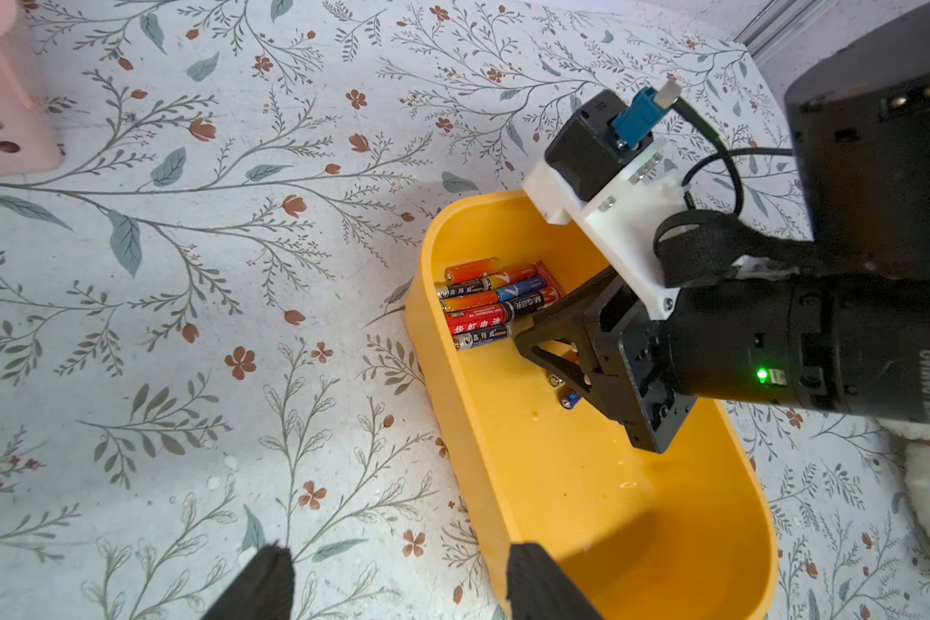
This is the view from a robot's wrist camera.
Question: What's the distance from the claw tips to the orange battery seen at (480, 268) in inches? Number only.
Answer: 8.7

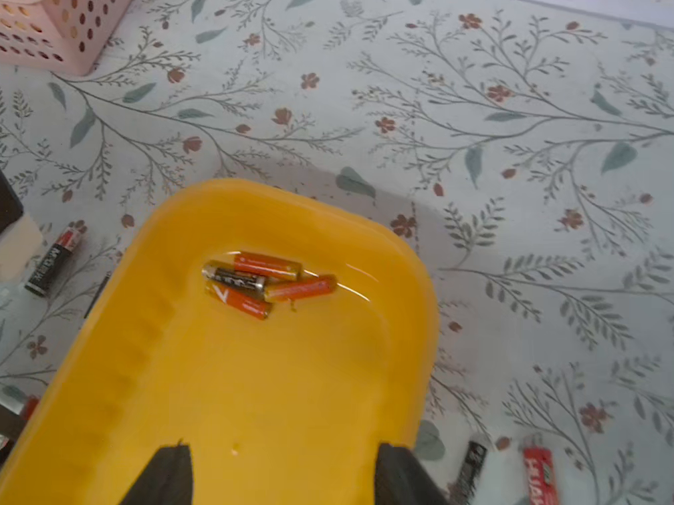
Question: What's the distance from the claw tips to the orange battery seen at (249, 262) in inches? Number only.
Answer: 7.9

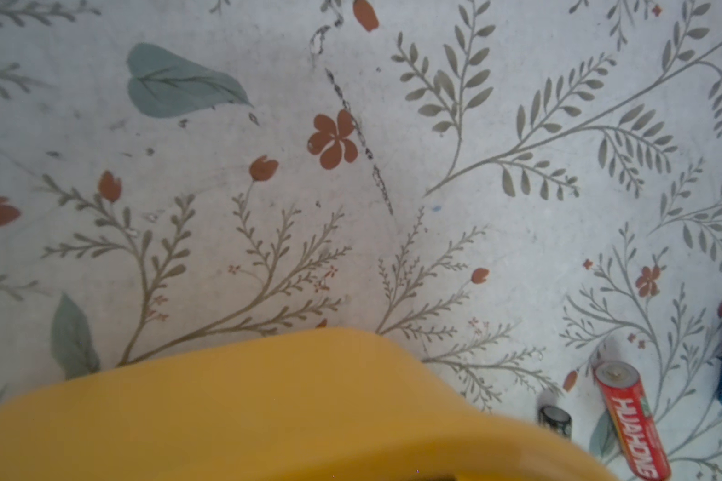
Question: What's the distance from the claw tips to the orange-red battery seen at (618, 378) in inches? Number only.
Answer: 4.5

